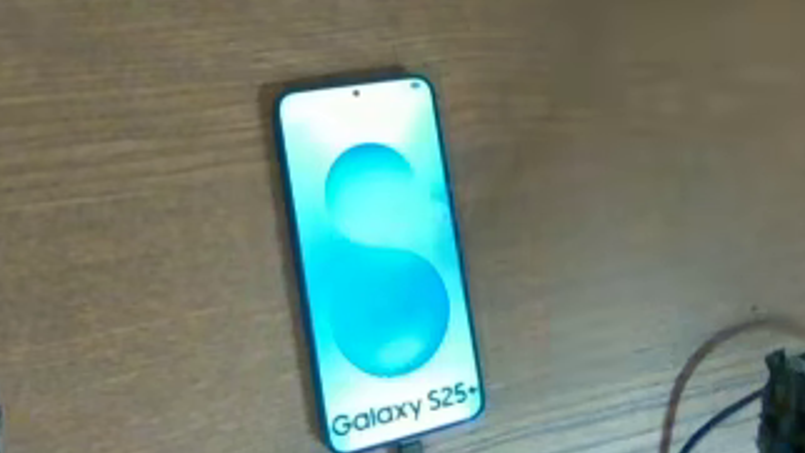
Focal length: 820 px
**Looking at the phone near (368,389), how wide is it? Tell me briefly.**
Somewhere near 7.5 cm.

**What does the phone near (368,389) measure lengthwise? Answer in a sentence.**
It's about 15.7 cm long.

**Could you estimate how far the phone near (368,389) is from the camera? Tell me briefly.**
35.1 cm or so.

